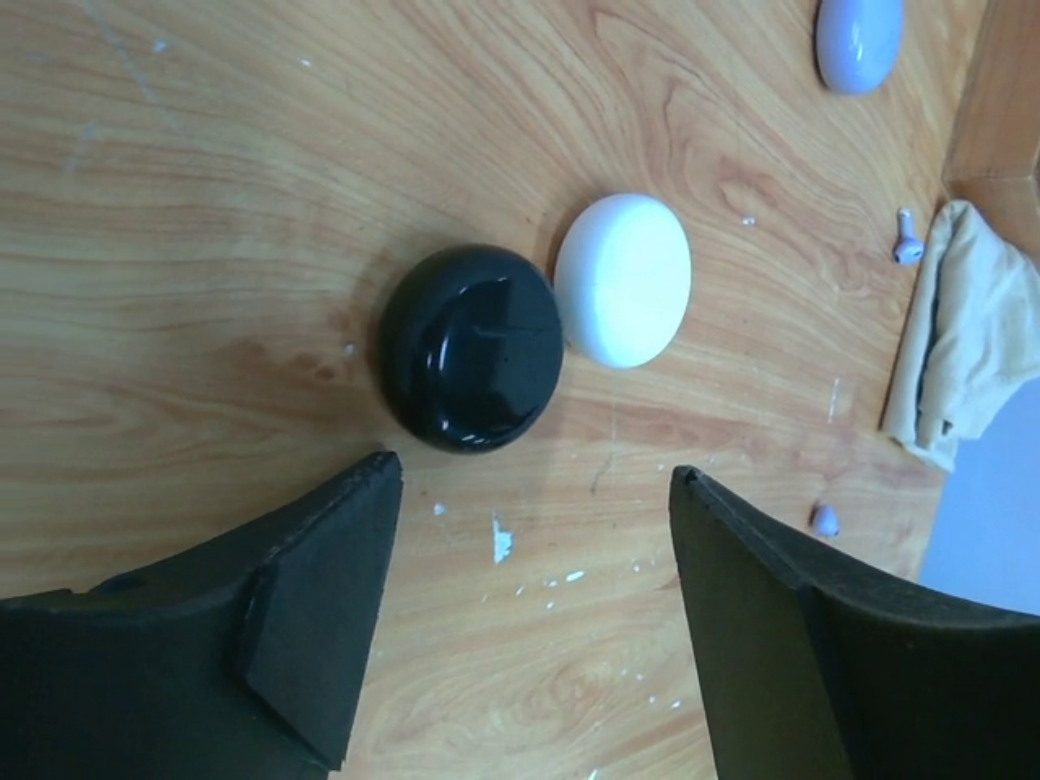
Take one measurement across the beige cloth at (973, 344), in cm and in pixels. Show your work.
Actual size ≈ 18.8 cm
Endpoints: (942, 467), (1001, 239)
Size in pixels = √((1001 - 942)² + (467 - 239)²) = 236 px
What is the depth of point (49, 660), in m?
0.049
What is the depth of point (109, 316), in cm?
10.6
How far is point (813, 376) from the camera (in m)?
0.330
